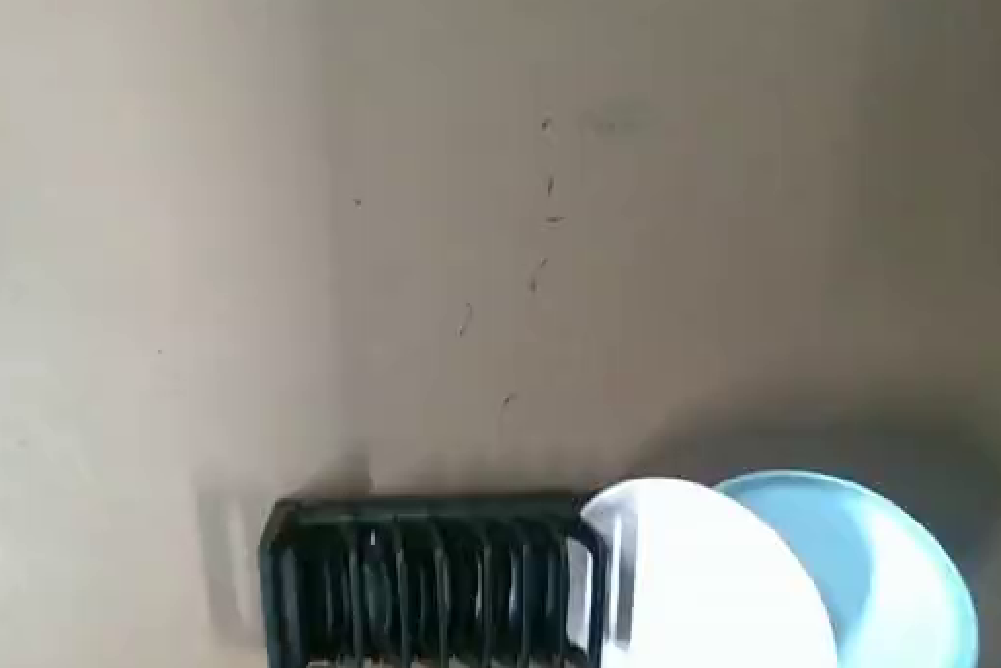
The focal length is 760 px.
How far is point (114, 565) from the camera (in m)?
0.515
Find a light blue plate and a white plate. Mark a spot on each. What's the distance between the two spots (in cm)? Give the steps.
Light blue plate: pixel (890, 586), depth ≈ 46.3 cm
White plate: pixel (717, 639), depth ≈ 47.8 cm
Gap across the image ≈ 10.9 cm
Depth gap = 47.8 − 46.3 = 1.5 cm
Distance = √(gap across the image² + depth gap²) = √(10.9² + 1.5²) = 11.0 cm
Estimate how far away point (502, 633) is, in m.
0.506
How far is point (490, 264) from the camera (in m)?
0.473
